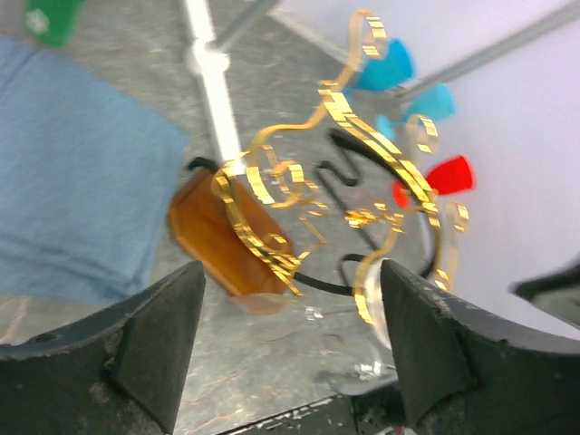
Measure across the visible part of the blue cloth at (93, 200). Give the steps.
Real size ~ 25.7 cm
Edge pixels: (93, 75), (93, 303)
Size in pixels = 303 - 75 = 228 px
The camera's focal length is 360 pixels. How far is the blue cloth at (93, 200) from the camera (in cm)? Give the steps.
Distance from the camera = focal length * real size / size in pixels = 360 * 25.7 / 228 = 40.6 cm
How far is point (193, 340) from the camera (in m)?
0.131
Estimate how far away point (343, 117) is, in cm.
28.4
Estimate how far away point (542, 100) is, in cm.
79.7
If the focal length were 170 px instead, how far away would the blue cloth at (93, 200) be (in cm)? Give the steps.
Distance from the camera = focal length * real size / size in pixels = 170 * 25.7 / 228 = 19.2 cm
